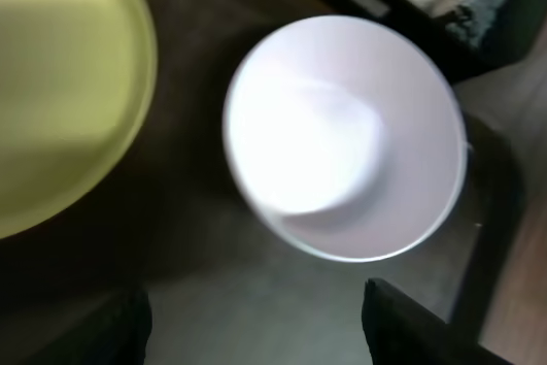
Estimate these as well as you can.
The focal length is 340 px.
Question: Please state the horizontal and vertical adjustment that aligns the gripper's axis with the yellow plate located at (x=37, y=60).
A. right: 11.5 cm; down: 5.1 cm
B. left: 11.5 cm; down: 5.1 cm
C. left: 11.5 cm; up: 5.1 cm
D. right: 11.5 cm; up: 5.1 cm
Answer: C

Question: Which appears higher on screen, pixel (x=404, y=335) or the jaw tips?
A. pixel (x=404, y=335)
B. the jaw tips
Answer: B

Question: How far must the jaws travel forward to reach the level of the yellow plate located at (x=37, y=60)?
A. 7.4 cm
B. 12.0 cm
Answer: B

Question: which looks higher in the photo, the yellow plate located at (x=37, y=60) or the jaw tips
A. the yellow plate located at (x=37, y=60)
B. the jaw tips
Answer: A

